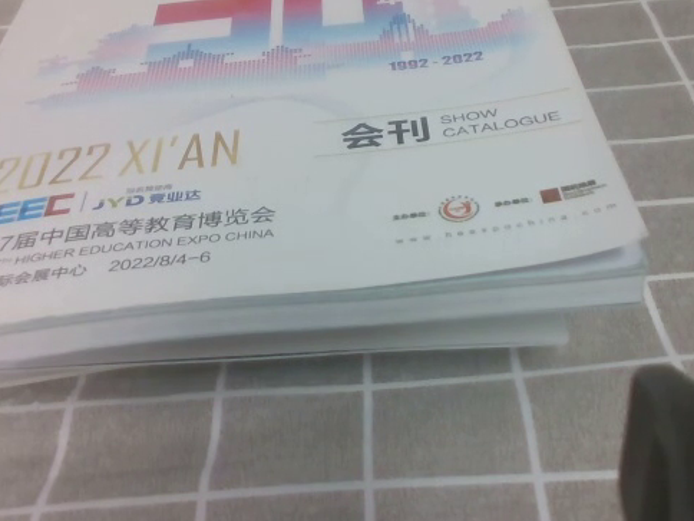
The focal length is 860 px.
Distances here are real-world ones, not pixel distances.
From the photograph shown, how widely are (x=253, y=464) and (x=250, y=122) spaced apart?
107 millimetres

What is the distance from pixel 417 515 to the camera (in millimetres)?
226

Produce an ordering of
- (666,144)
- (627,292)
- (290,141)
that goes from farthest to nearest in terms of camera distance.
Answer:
(666,144) → (290,141) → (627,292)

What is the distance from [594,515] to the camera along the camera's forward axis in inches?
8.71

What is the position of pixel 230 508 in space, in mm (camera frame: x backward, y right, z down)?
(-234, -31, 67)

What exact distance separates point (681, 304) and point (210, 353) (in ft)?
0.479

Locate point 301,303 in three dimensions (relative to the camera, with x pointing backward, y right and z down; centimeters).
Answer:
(-22.6, -1.2, 1.1)

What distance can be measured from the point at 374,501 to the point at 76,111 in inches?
6.39

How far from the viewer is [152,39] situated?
32.0cm

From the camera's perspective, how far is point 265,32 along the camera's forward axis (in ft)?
1.036

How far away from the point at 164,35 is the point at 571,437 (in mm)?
202

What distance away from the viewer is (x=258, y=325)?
22.9 centimetres

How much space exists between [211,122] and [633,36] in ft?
0.690

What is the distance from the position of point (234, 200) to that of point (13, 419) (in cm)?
9.5

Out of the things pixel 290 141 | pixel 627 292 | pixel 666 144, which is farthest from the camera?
pixel 666 144

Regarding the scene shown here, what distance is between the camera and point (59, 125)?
28.8 cm

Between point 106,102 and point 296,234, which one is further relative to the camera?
point 106,102

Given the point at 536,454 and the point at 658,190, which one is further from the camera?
the point at 658,190

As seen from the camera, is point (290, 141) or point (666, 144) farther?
point (666, 144)

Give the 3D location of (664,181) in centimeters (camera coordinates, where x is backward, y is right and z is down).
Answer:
(-31.4, 11.5, -2.9)

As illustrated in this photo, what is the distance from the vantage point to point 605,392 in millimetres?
248

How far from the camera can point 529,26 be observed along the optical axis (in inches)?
11.77

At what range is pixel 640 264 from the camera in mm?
220
